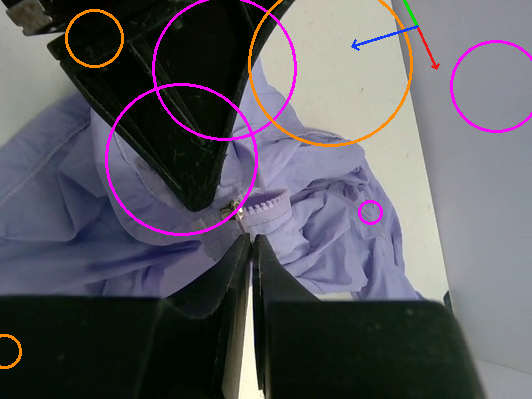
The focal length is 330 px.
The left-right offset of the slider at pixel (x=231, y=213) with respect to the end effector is 1 centimetre to the left.
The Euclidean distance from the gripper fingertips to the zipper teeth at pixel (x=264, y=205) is 2 centimetres.
